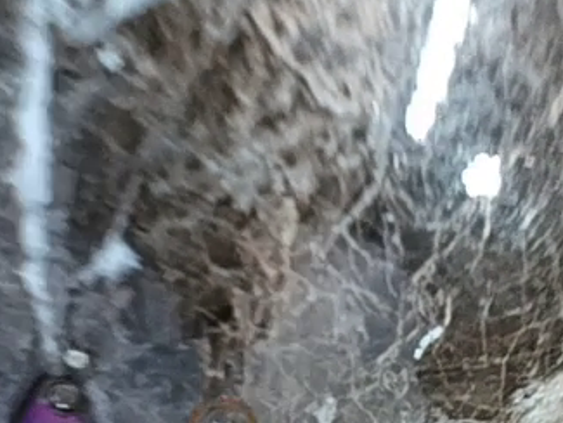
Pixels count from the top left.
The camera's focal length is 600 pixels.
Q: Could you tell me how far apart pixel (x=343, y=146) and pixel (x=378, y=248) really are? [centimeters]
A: 2.0 centimeters
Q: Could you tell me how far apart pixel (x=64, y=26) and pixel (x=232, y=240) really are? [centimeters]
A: 4.3 centimeters
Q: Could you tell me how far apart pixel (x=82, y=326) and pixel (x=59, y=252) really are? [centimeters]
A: 1.7 centimeters
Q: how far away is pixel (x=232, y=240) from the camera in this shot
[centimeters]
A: 9.7 centimeters
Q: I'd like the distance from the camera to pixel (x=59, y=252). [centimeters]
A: 9.6 centimeters
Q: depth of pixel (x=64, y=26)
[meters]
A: 0.077 meters
